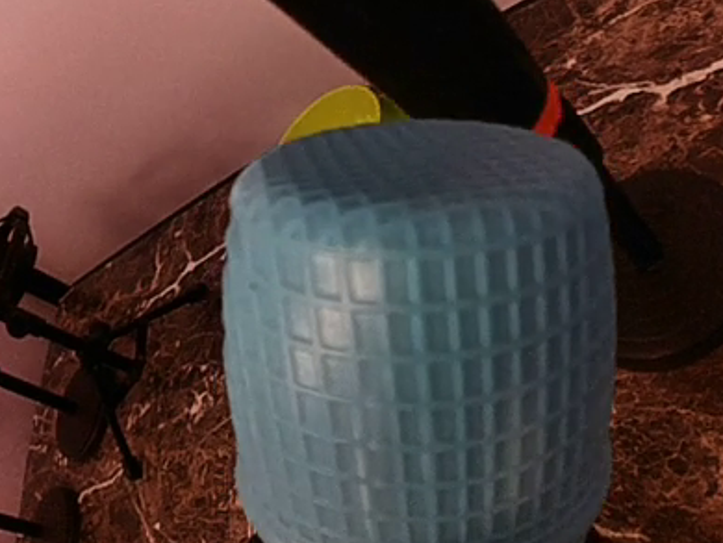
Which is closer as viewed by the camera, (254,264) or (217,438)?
(254,264)

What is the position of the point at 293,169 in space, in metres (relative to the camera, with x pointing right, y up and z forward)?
(-0.007, 0.010, 0.062)

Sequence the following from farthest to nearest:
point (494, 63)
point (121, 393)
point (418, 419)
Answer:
point (121, 393) > point (494, 63) > point (418, 419)

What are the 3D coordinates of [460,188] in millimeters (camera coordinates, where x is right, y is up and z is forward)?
(8, 7, 54)

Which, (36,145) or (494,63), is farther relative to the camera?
(36,145)

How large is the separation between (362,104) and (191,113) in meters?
0.230

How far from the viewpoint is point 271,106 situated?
1.973 feet

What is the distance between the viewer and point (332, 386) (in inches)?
2.06

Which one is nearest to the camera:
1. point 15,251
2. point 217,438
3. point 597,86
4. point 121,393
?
point 597,86

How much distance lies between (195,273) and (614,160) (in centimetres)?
41.8

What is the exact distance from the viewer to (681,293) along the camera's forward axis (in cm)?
27.6

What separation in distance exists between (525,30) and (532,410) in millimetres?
454

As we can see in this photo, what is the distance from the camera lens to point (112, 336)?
575 mm

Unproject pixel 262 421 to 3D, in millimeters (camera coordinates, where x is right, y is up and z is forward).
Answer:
(-9, -14, 58)

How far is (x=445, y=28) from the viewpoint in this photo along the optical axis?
0.120 m

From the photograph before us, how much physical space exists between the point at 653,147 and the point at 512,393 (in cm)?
33.3

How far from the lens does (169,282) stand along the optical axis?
2.120 feet

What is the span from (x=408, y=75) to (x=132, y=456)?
1.705 ft

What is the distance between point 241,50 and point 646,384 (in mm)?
440

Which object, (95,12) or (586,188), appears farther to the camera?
(95,12)

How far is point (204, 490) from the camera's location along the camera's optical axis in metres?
0.477

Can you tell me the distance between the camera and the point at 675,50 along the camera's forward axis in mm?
347

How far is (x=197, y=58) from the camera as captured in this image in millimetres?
552
